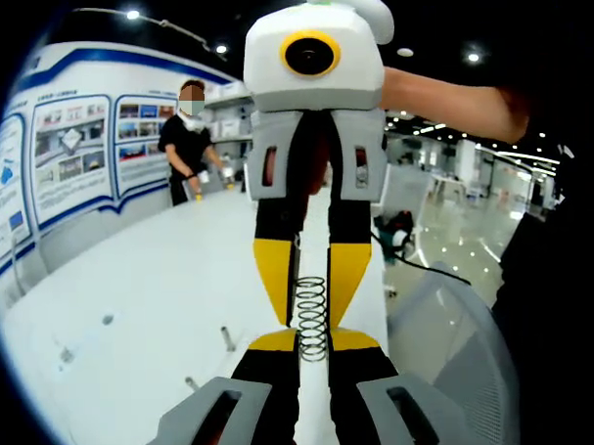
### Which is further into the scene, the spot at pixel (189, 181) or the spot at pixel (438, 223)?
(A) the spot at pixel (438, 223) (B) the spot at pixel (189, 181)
A

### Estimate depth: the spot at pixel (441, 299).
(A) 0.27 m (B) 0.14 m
A

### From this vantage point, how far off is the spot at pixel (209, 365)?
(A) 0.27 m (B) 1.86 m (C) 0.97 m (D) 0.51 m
A

